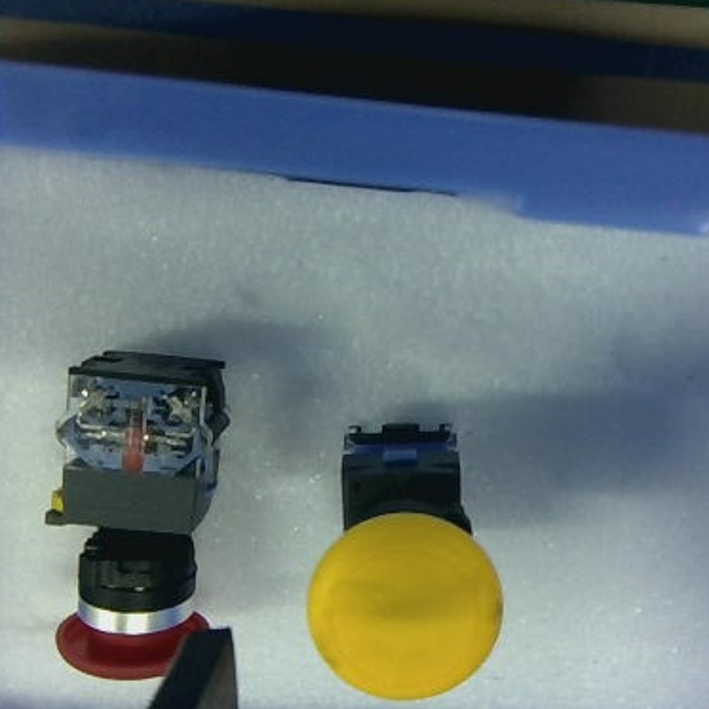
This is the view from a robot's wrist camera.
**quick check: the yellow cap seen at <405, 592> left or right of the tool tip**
Left, that's it.

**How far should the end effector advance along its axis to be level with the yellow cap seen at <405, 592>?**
1.7 cm or so.

